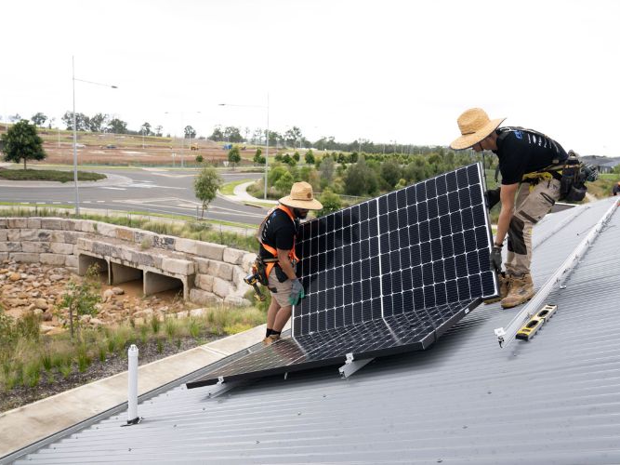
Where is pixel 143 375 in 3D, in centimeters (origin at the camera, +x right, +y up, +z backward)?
(-304, -261, -951)

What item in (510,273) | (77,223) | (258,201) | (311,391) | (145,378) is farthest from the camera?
(258,201)

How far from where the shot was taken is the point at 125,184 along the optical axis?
169ft

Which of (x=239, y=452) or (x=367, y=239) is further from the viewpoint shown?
(x=367, y=239)

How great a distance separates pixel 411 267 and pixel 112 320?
16.7 metres

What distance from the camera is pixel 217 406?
18.8ft

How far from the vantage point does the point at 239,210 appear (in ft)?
121

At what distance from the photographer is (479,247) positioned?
5.39 metres

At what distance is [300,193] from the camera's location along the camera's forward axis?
276 inches

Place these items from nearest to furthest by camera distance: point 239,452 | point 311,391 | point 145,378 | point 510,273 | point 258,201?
point 239,452
point 311,391
point 510,273
point 145,378
point 258,201

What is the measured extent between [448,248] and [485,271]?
1.82 feet

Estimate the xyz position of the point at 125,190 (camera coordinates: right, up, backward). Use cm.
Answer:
(-1651, 380, -4676)

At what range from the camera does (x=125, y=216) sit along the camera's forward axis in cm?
2888

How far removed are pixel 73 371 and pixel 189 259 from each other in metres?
12.6

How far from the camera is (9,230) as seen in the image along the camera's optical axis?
27.5 metres

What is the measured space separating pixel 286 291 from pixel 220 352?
414cm

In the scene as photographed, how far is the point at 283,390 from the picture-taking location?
547cm

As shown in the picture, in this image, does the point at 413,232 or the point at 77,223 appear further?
the point at 77,223

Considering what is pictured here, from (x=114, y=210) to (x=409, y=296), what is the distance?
3010 centimetres

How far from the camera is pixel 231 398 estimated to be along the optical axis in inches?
232

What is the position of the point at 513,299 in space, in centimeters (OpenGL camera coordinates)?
(233, -77, -585)

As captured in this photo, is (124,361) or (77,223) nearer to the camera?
(124,361)

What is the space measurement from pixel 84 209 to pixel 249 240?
14478 mm
